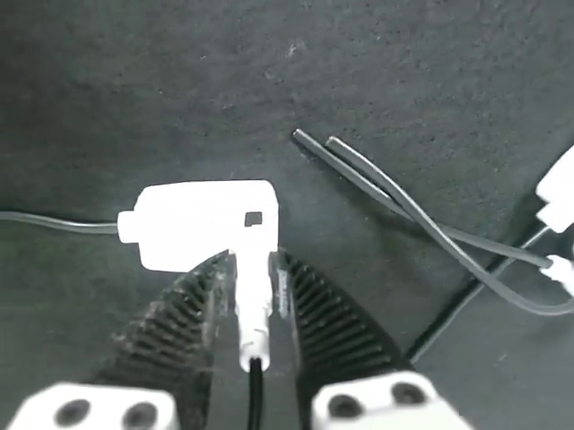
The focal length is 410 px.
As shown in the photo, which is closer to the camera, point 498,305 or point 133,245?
point 133,245

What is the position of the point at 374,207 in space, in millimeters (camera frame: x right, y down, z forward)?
(38, -1, 167)

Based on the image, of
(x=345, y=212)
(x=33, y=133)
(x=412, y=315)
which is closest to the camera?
(x=33, y=133)

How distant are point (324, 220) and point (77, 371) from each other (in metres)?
0.127

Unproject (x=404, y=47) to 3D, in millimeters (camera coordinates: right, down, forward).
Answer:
(44, -57, 145)

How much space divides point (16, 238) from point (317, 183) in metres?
0.116

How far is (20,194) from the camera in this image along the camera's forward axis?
0.485 ft

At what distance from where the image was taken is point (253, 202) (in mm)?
149

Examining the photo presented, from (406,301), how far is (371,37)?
0.115 m

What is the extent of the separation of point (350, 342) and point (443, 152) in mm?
100

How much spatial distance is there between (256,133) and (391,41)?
0.057 m

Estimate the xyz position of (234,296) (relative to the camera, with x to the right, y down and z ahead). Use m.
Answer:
(-0.015, 0.027, 0.128)

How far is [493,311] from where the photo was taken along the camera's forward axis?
0.196m

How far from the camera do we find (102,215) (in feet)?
0.506

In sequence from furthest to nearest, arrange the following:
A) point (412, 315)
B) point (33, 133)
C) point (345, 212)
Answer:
1. point (412, 315)
2. point (345, 212)
3. point (33, 133)

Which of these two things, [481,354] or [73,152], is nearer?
[73,152]

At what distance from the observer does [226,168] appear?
6.03 inches

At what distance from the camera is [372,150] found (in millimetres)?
158

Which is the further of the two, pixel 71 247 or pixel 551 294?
pixel 551 294

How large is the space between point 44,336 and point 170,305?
0.103 meters

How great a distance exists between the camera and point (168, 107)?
142 millimetres

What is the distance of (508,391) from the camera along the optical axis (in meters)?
0.218

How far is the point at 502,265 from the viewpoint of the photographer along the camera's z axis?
0.590ft
